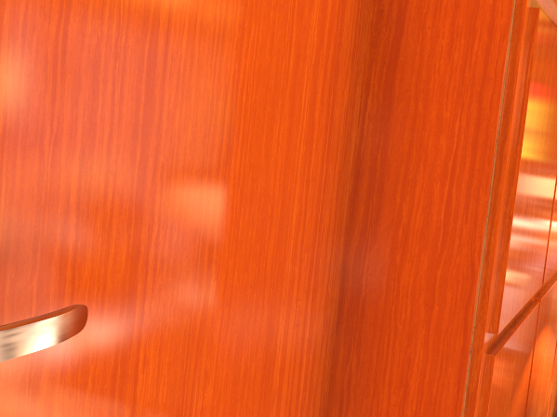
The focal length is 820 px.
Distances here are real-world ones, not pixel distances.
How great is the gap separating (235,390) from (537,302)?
1.37 metres

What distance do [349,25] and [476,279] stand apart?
63 centimetres

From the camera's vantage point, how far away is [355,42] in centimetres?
184

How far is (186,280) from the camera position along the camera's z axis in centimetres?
131

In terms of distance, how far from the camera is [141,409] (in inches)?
49.2

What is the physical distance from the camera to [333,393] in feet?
6.53

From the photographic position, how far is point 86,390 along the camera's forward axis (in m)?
1.12

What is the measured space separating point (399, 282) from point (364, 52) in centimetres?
54

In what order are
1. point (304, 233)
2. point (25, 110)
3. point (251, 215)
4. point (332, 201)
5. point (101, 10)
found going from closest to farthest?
1. point (25, 110)
2. point (101, 10)
3. point (251, 215)
4. point (304, 233)
5. point (332, 201)

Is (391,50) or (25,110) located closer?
(25,110)

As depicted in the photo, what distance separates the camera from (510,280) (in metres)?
1.94

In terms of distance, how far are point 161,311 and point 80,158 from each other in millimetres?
318

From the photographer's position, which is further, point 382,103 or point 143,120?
point 382,103

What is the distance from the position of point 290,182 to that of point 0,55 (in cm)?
80

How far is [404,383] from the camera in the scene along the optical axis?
1.91 m

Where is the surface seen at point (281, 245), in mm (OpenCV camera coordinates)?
(6, 73, 1623)

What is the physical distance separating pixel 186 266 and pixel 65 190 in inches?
12.9

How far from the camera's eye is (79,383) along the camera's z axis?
1.10 meters

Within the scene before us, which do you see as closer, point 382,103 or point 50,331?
point 50,331

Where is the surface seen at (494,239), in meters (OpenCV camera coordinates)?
(0.49, 0.07, 1.83)

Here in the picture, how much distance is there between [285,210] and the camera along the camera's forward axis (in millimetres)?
1616

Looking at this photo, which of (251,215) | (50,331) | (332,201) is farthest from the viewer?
(332,201)

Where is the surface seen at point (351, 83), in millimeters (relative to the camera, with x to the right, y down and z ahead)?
(163, -283, 1844)
